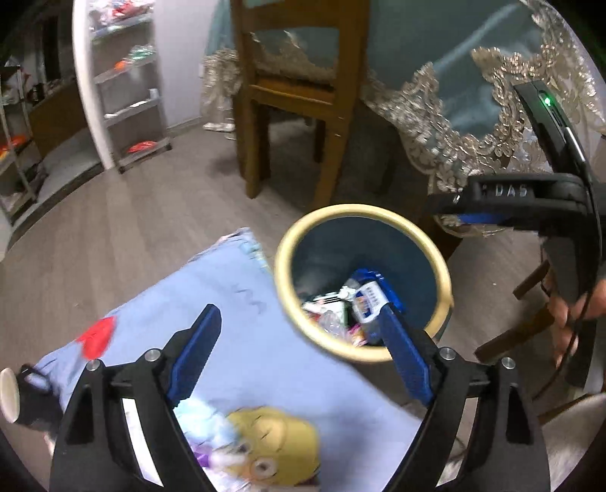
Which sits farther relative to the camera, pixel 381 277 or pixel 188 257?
pixel 188 257

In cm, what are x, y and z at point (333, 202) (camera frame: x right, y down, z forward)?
(8.2, -11.2, 56.5)

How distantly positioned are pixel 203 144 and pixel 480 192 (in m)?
1.302

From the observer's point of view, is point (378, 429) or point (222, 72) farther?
point (222, 72)

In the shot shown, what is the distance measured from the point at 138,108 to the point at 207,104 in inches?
23.10

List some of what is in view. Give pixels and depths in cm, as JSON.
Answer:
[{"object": "bin", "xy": [282, 273], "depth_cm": 29.9}]

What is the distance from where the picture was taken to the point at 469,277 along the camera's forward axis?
0.623 metres

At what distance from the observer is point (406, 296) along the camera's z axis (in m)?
0.407

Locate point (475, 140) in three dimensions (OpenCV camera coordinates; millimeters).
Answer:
(250, -154, 237)

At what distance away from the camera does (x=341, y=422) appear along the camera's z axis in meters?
0.204

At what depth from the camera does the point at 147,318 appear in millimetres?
267

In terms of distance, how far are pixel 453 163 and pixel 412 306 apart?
26.0 centimetres

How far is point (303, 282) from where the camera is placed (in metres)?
0.470

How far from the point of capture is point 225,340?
262mm

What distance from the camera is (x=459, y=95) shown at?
0.221m

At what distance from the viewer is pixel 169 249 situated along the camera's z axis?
25.36 inches

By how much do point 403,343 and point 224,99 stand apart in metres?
0.816

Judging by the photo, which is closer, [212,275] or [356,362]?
[356,362]
